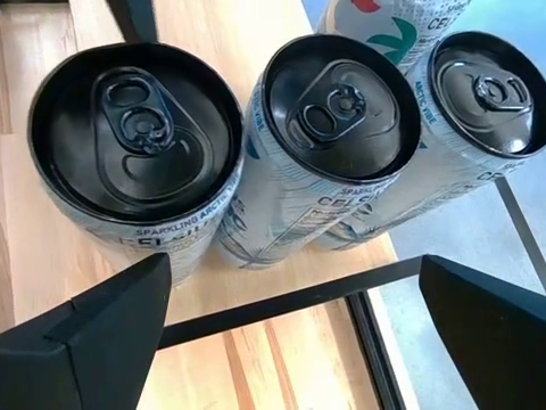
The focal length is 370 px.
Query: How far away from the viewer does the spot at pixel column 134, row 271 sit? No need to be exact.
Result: 9cm.
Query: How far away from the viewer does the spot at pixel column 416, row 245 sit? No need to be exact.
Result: 146cm.
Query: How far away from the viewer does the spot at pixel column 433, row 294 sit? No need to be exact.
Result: 10cm.
